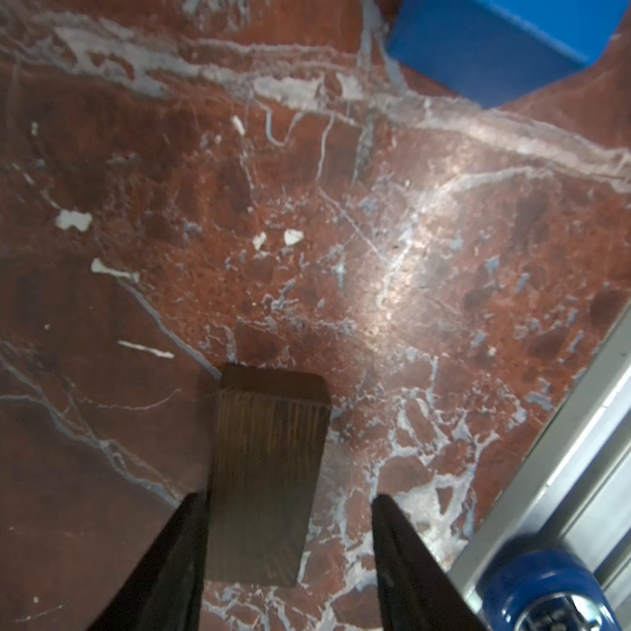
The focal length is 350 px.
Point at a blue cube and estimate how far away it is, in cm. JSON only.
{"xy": [494, 49], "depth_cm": 6.3}
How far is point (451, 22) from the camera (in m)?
0.062
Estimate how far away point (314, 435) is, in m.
0.093
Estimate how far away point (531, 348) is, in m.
0.104
